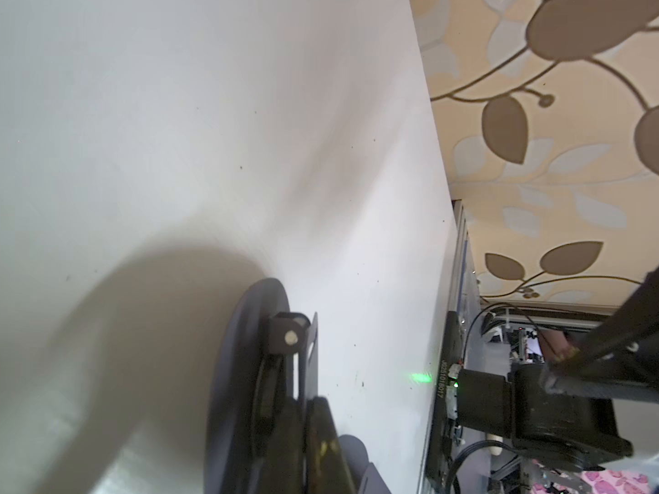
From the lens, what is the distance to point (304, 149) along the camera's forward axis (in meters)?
0.163

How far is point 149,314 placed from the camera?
0.299 feet

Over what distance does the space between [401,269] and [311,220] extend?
147 mm

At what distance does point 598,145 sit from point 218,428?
0.576 metres

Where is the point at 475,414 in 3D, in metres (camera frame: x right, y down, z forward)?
(0.166, 0.181, 0.370)

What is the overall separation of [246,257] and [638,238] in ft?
2.146

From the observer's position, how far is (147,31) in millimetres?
91

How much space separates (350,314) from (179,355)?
124 millimetres

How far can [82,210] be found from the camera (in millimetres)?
76

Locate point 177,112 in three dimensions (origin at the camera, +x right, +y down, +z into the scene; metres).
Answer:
(-0.052, -0.043, 0.099)

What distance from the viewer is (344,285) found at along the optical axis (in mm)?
198

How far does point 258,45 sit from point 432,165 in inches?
12.21

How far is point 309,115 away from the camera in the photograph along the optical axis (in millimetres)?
167

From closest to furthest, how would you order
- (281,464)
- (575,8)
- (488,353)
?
1. (281,464)
2. (575,8)
3. (488,353)

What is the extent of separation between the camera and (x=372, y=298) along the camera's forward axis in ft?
0.770

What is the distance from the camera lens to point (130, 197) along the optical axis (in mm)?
86

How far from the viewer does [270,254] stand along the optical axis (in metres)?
0.138

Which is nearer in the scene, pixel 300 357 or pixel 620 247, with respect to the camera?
pixel 300 357

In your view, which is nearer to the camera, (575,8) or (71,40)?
(71,40)

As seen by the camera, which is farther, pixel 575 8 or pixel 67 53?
pixel 575 8

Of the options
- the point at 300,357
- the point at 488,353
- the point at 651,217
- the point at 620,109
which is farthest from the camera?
the point at 488,353

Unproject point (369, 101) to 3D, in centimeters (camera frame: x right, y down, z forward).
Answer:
(3.0, -10.7, 23.9)

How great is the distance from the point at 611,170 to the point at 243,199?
0.563 metres
